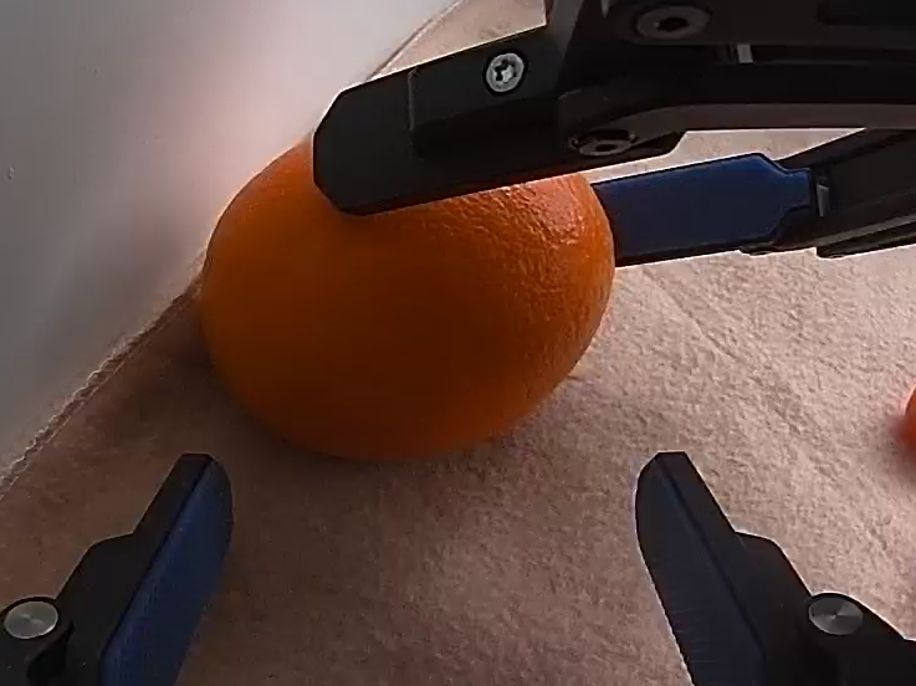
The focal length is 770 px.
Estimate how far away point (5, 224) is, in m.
0.092
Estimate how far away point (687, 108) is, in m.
0.077
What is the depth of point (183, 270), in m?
0.152
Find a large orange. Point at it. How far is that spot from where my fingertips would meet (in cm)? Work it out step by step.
Where the fingertips would meet: pixel (434, 466), depth ≈ 13.1 cm
Large orange: pixel (420, 329), depth ≈ 10.8 cm
Ahead = object depth − fingertip depth = 10.8 − 13.1 = -2.3 cm
Right of the fingertips ≈ -0.2 cm
Down from the fingertips ≈ -2.6 cm
Distance = √(ahead² + right² + down²) = √((-2.3)² + (-0.2)² + (-2.6)²) = 3.5 cm
